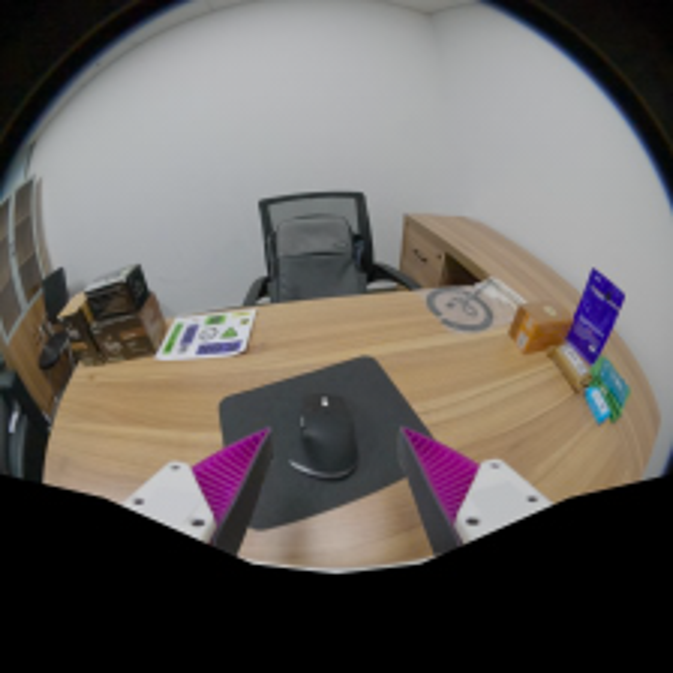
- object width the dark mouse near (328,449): 6cm.
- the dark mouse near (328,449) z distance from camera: 27cm.
